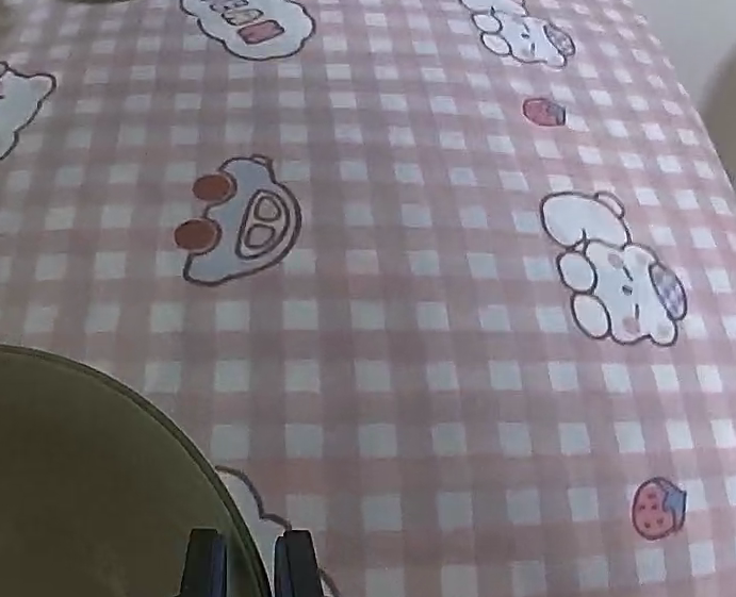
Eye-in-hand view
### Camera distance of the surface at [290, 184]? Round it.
11 inches

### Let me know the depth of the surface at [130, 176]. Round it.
10 inches

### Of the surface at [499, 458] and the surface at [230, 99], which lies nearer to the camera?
the surface at [499, 458]

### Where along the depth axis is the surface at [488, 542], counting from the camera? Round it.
8 inches

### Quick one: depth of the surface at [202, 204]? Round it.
10 inches

